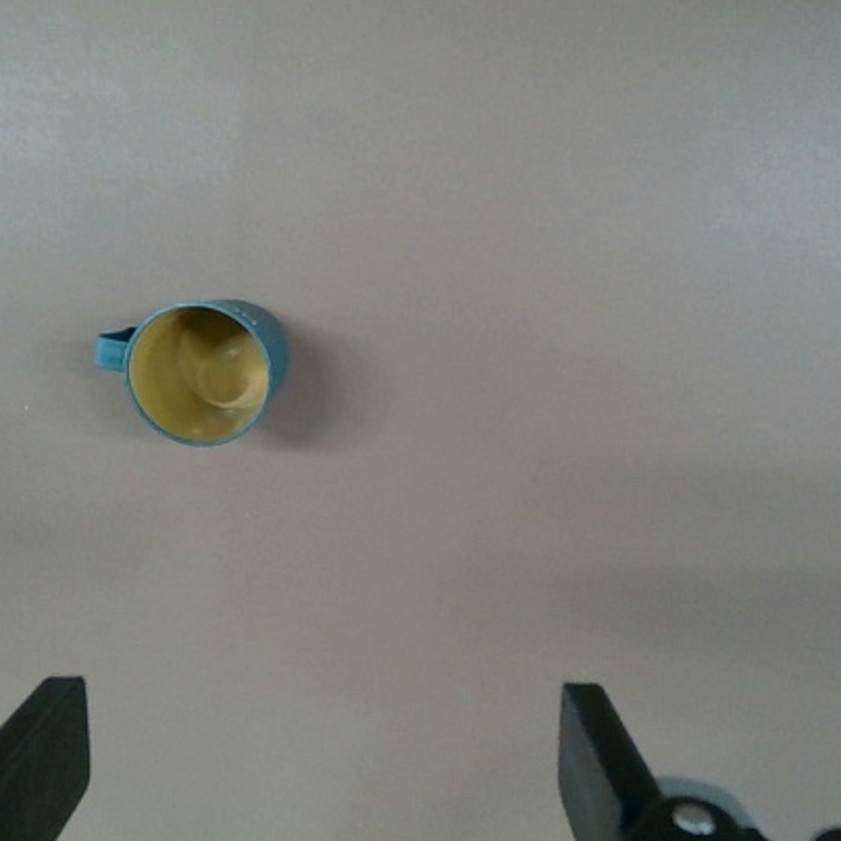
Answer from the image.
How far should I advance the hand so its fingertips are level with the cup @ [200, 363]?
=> The approach depth from the fingertips to the cup @ [200, 363] is about 15.3 in.
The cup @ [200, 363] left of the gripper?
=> Yes
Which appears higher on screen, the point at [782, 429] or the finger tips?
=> In the photo, the point at [782, 429] appears higher than the finger tips.
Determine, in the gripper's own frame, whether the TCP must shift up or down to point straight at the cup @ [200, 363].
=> In the gripper frame, pointing straight at the cup @ [200, 363] requires the gripper to move up.
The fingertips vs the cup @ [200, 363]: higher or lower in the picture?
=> The fingertips are lower in the picture.
